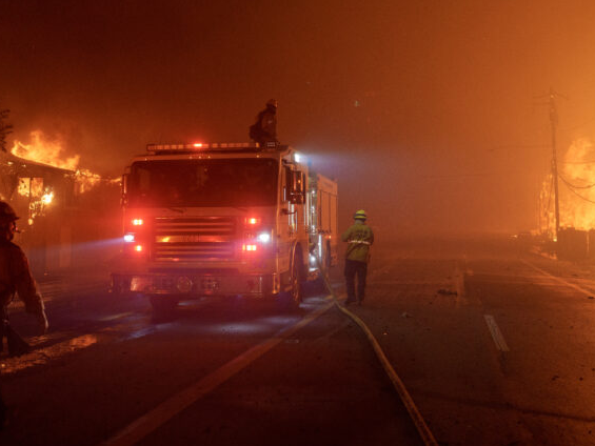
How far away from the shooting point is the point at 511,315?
42.7ft

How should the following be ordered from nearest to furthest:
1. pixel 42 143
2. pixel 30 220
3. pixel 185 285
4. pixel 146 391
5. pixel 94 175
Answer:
pixel 146 391 → pixel 185 285 → pixel 30 220 → pixel 94 175 → pixel 42 143

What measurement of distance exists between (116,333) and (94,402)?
14.3 feet

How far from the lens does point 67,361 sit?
8.38 metres

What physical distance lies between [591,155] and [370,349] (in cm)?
7171

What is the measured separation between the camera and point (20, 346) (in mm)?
5484

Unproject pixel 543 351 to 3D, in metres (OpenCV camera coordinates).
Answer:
(3.30, 1.71, 9.16)

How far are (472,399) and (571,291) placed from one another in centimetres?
1324

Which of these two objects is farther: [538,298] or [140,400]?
[538,298]

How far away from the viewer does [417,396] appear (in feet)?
21.7

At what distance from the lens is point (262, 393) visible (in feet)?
21.7

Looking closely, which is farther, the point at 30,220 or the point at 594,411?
the point at 30,220

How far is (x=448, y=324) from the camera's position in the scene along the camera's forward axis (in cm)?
1152

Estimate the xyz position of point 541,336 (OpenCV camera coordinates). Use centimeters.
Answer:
(376, 173, 1050)

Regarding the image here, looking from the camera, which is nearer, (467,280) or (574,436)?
(574,436)

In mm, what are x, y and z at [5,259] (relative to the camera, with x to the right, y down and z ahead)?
(-2257, 275, 5294)

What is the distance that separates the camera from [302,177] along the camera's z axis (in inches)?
521

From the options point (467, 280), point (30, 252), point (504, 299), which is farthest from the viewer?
point (30, 252)

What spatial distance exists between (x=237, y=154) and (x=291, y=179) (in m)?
1.12

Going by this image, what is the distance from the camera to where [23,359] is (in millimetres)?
8593

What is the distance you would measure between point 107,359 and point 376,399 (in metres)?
3.65

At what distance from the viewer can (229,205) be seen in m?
11.7

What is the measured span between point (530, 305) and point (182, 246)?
777 centimetres
